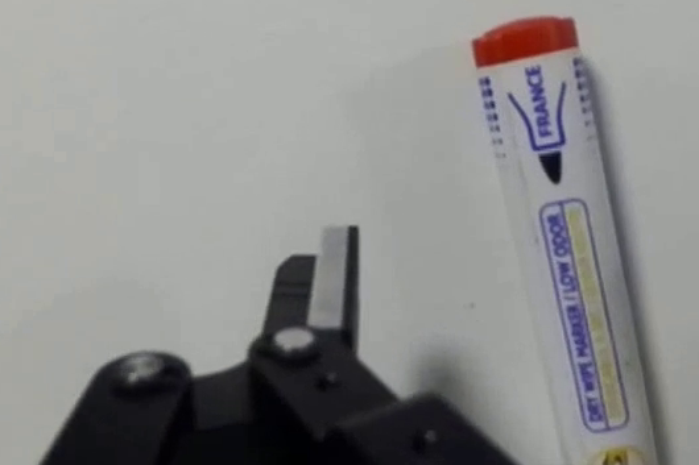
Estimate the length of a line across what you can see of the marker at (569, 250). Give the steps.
True span: about 1.9 cm
Endpoints: (519, 260), (618, 241)
Span in pixels = sqrt((618 - 519)^2 + (260 - 241)^2) = 101 px
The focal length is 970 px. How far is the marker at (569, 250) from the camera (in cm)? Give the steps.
Depth = focal length * true span / span in pixels = 970 * 1.9 / 101 = 18.2 cm
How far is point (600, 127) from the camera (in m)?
0.193
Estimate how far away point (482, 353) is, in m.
0.200
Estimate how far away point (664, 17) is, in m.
0.190
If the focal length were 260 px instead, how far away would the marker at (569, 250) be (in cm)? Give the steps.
Depth = focal length * true span / span in pixels = 260 * 1.9 / 101 = 4.9 cm
